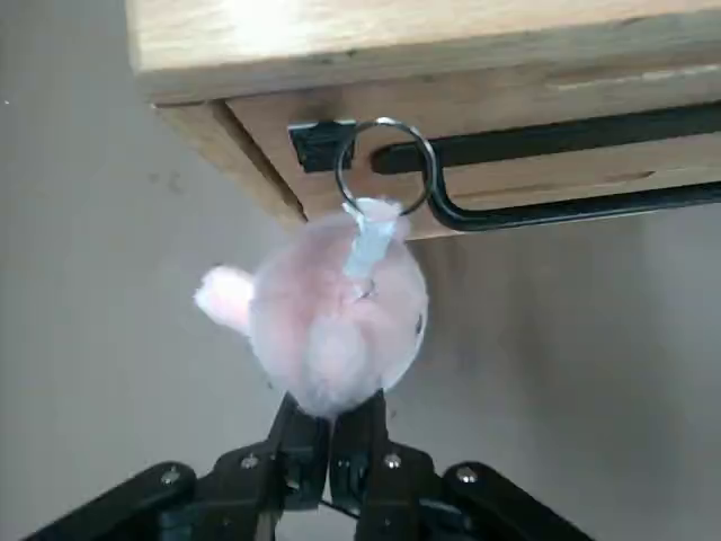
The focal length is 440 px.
**Question:** How far back from the lens is the wooden box at (428, 45)? [centimeters] Answer in a sentence.
**Answer:** The depth is 9.8 cm.

**Question:** I need to know: is the black hook bar at (530, 209) nearer the camera than the pink doll at (332, 321) is? (yes/no)
**Answer:** No

**Question:** Is the spot at (363, 126) more than 19 cm from where the picture was taken? (yes/no)
**Answer:** No

